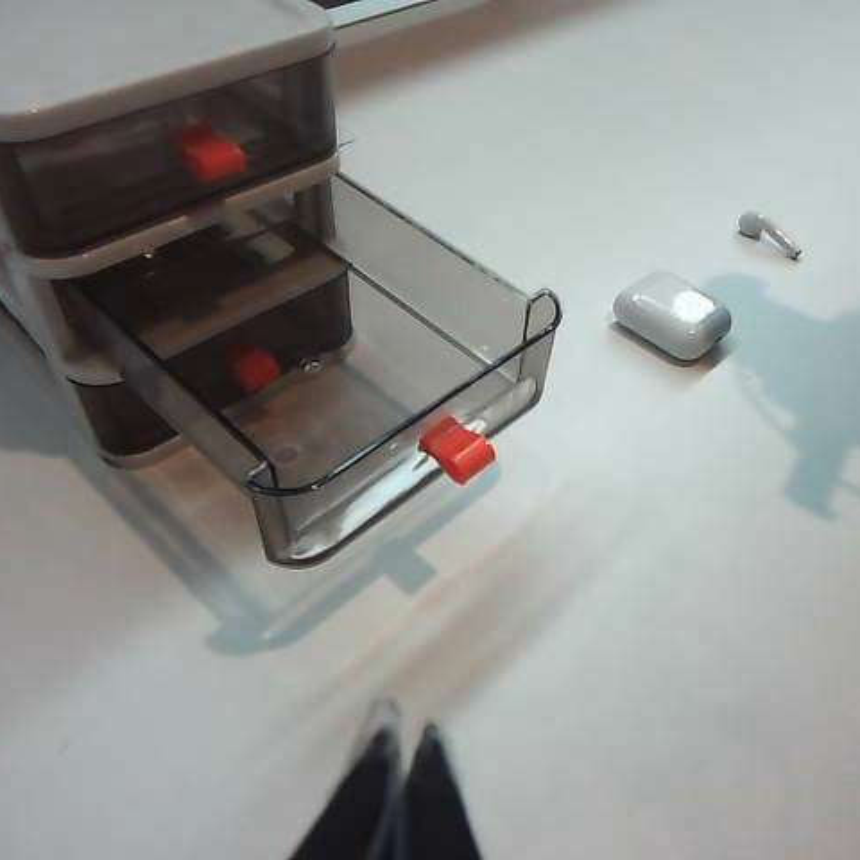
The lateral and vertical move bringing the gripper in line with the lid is 14.0 cm to the left and 5.5 cm up.
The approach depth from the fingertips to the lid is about 21.3 cm.
